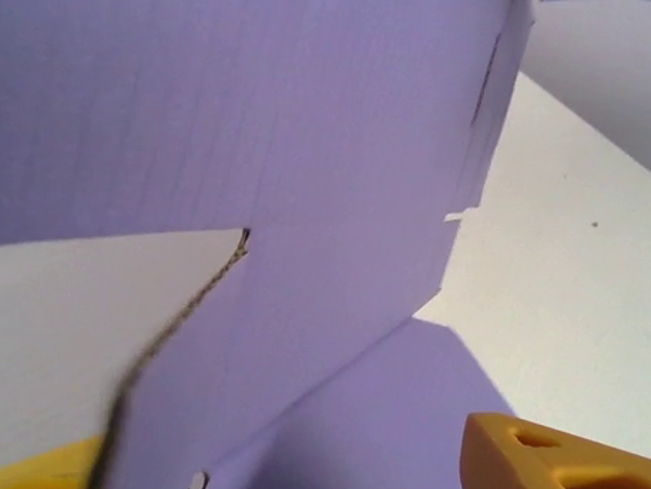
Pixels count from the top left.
Behind pixel 405,361, at a greater camera distance, sits pixel 480,314, by 0.046 m.
The additional distance from the camera to pixel 574,322, beyond pixel 526,378, is 0.053 m.
The depth of pixel 319,472 is 0.192 m.
